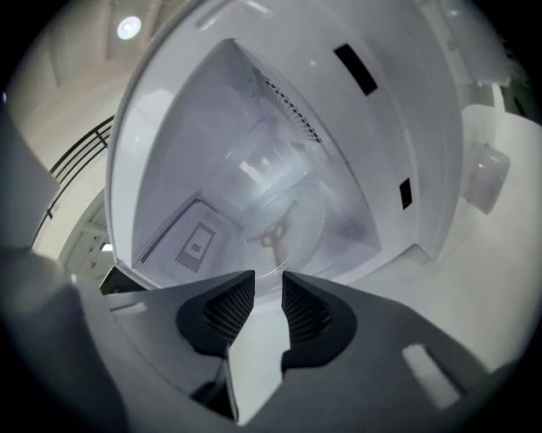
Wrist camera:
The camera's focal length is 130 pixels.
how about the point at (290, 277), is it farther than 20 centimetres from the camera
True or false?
False.
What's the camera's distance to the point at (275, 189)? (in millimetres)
It's 346 millimetres away.
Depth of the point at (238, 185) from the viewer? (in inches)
It's 13 inches away.
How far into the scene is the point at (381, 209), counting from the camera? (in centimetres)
Around 7 centimetres.
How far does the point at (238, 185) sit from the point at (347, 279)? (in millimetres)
Somewhere around 316 millimetres.
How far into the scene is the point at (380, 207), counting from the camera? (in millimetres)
Estimated at 65 millimetres.
